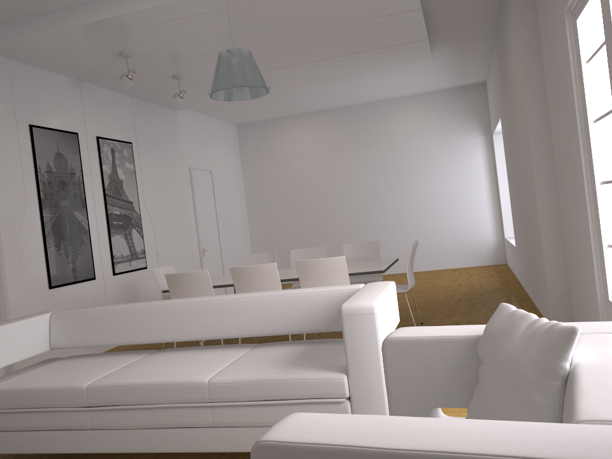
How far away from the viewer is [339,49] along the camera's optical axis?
690 centimetres

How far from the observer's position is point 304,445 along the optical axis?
1.16 m

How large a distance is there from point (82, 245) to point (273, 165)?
19.3ft

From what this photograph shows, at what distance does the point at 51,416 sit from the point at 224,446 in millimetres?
1064

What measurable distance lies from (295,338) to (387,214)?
18.4 ft

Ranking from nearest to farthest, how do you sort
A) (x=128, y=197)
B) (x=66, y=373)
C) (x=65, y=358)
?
(x=66, y=373) → (x=65, y=358) → (x=128, y=197)

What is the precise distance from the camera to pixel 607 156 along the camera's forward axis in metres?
3.47

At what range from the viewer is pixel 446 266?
11.1m

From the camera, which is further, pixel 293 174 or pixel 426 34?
pixel 293 174

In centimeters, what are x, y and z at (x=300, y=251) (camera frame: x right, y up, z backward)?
(-7, -28, -736)

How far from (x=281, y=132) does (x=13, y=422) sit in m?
9.22

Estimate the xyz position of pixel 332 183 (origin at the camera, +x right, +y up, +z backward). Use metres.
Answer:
(0.54, 0.96, -11.67)

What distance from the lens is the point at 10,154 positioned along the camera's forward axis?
5.77 m

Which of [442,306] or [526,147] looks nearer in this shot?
[526,147]

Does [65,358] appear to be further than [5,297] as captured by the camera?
No

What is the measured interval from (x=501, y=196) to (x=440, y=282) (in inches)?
96.7

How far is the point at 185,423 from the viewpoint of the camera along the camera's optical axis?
3.03 m

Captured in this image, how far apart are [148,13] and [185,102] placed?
3.68 m

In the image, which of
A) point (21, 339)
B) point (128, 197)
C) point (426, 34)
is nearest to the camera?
point (21, 339)

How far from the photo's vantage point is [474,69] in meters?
9.53

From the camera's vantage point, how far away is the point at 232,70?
392 cm

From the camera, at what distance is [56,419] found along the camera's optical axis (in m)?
3.25

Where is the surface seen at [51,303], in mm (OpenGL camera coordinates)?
(-2730, -798, -6096)
